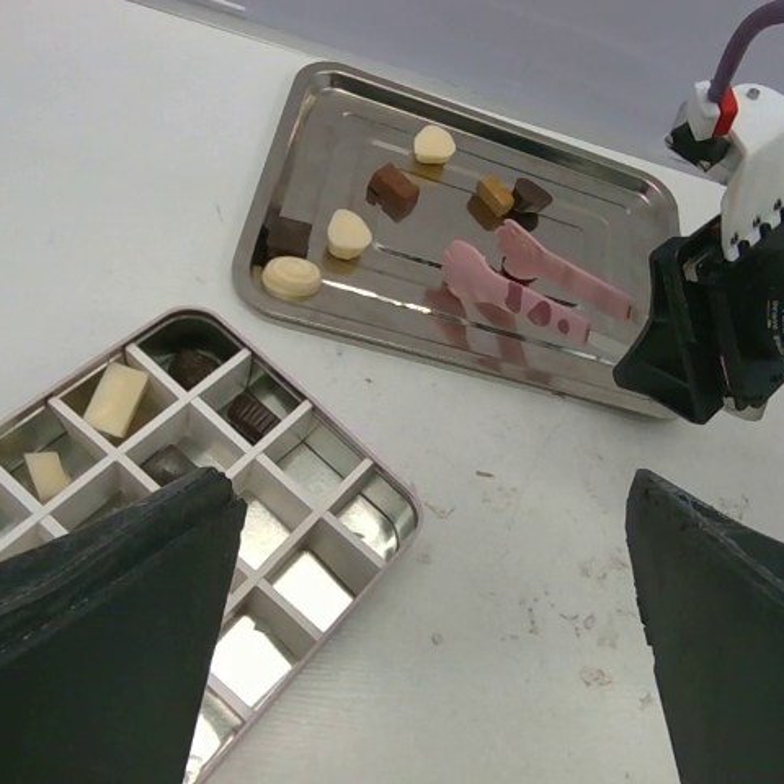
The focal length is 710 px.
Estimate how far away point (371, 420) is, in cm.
45.3
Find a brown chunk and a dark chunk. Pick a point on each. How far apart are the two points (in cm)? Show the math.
Brown chunk: at (394, 188), depth ~ 53.5 cm
Dark chunk: at (191, 363), depth ~ 39.6 cm
Offset across the image ~ 17.3 cm
Depth offset = 53.5 - 39.6 = 13.9 cm
Distance = sqrt(offset across the image**2 + depth offset**2) = sqrt(17.3**2 + 13.9**2) = 22.2 cm
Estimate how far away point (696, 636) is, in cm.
10.5
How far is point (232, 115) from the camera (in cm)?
53.5
